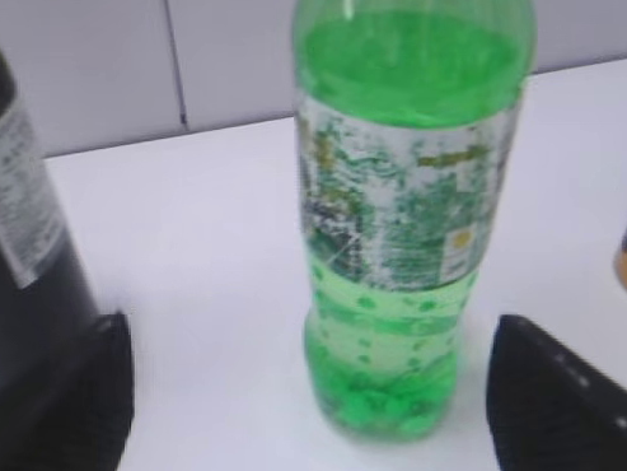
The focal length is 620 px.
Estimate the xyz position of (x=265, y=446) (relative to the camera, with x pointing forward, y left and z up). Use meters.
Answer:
(0.223, 0.017, -0.073)

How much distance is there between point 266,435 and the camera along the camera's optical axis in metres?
0.23

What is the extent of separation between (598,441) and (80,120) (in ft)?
1.15

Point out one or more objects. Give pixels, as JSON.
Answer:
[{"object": "sprite", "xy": [406, 213]}]

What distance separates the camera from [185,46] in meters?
0.36

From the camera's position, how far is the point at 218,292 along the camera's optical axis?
272 millimetres

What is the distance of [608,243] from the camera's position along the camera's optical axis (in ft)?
1.03

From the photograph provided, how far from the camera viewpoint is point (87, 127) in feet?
1.23

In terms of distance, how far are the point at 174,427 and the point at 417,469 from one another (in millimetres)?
86

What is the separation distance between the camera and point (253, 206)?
0.31 meters

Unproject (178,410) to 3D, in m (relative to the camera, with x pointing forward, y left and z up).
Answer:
(0.230, 0.049, -0.063)

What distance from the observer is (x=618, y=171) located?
0.36 m

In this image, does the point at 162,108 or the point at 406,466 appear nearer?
the point at 406,466

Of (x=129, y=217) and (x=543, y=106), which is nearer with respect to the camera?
(x=129, y=217)

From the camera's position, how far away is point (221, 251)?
0.29 metres

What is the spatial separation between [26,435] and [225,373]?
0.17m

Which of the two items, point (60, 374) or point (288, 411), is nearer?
point (60, 374)
